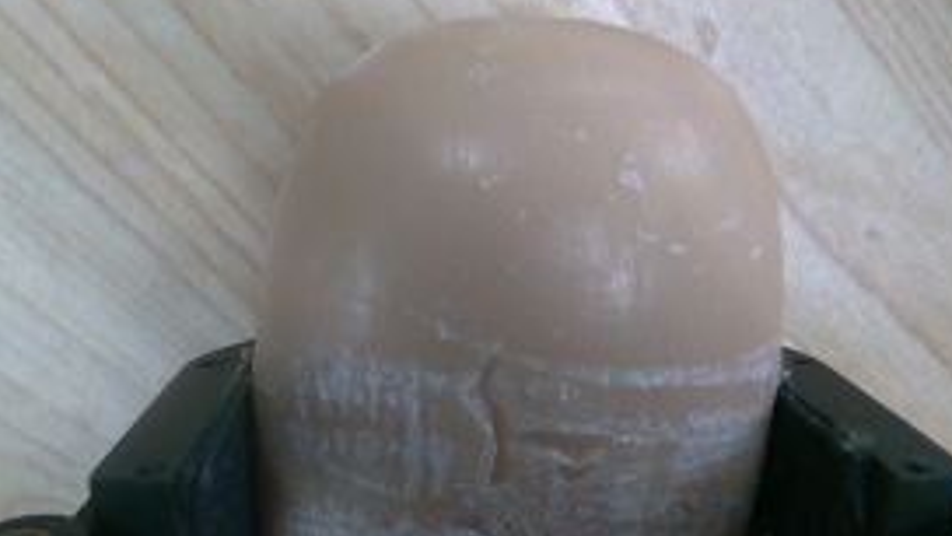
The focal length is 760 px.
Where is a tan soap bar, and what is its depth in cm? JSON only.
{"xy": [519, 373], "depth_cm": 6.8}
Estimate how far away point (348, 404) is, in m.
0.072
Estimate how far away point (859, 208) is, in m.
0.104
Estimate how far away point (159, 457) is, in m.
0.068
